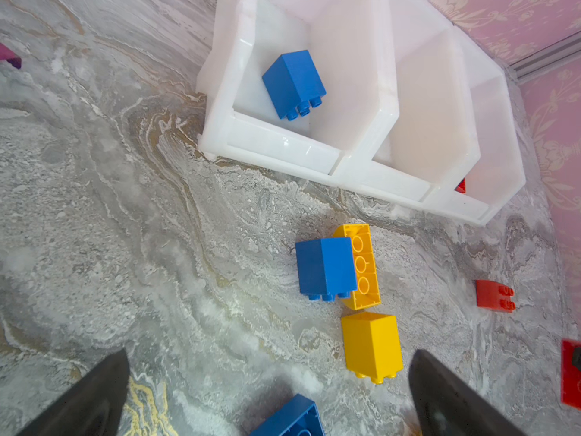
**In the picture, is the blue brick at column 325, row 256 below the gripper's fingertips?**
No.

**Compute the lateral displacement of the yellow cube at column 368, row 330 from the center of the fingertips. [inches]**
Approximately 3.0 inches right.

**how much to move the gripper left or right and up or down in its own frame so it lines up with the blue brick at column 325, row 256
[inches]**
Go 1.6 inches right and 1.7 inches down.

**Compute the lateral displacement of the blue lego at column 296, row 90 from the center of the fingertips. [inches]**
Approximately 0.9 inches right.

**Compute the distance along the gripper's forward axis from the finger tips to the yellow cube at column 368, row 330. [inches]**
Approx. 3.8 inches.

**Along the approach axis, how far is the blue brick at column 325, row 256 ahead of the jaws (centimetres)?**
Something like 11.1 centimetres.

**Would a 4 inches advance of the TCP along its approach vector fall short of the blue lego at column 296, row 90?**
Yes

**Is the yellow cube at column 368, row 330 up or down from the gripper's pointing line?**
Go down.

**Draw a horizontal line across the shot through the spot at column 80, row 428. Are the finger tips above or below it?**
In the shot, the finger tips are above the spot at column 80, row 428.

